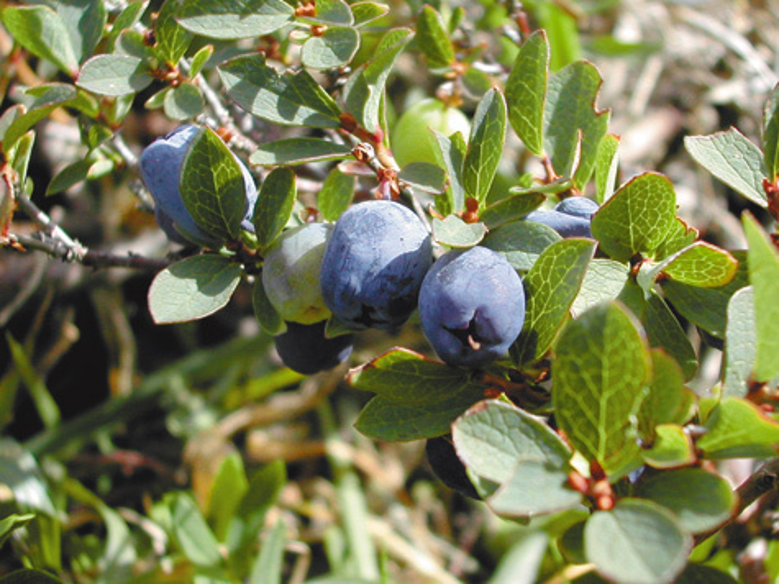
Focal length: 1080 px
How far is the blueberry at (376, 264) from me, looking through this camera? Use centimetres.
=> 8.4 centimetres
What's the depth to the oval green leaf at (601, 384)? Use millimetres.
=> 75 millimetres
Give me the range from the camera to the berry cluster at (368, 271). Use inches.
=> 3.3 inches
